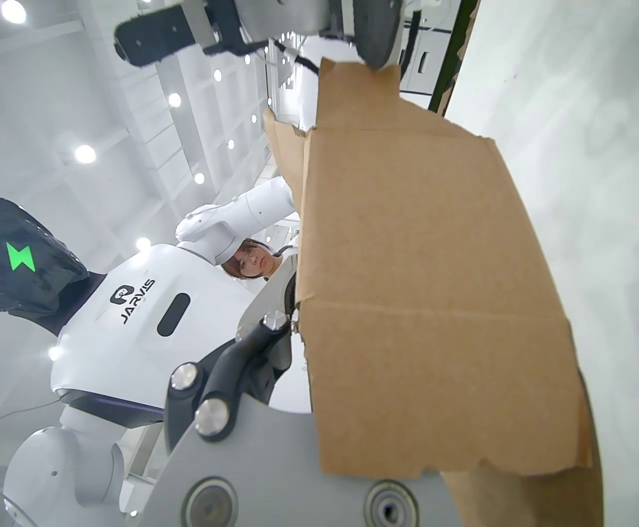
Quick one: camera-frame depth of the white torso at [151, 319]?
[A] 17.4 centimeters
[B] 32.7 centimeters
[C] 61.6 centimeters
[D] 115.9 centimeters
B
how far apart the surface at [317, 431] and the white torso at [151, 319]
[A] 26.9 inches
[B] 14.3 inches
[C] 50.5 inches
B
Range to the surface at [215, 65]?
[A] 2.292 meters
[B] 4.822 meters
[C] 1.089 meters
B
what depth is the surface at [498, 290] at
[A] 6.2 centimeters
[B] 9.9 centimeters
A
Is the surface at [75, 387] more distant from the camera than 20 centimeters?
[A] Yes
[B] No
A
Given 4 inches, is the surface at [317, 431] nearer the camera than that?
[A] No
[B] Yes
B
